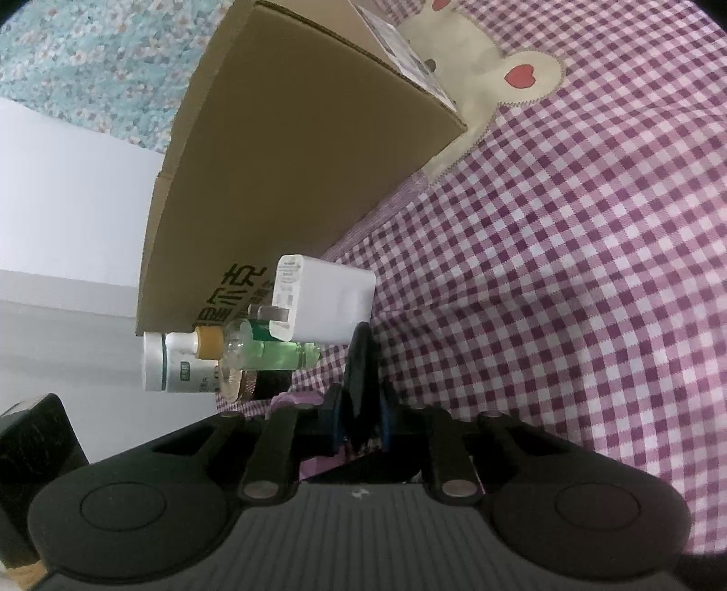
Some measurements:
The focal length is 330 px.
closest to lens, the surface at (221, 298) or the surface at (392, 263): The surface at (392, 263)
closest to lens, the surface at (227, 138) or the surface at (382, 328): The surface at (227, 138)
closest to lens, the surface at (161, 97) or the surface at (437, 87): The surface at (437, 87)
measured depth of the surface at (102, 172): 757 mm
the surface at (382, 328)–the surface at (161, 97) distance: 1091 mm
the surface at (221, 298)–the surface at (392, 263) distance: 142 mm
